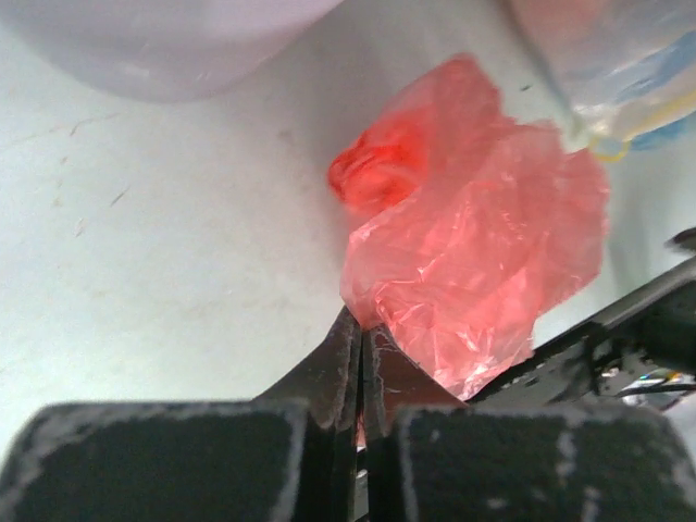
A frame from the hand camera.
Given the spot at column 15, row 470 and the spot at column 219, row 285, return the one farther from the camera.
spot at column 219, row 285

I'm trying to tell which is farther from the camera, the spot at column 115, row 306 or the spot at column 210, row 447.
spot at column 115, row 306

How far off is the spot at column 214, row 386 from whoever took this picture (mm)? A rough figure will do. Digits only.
351

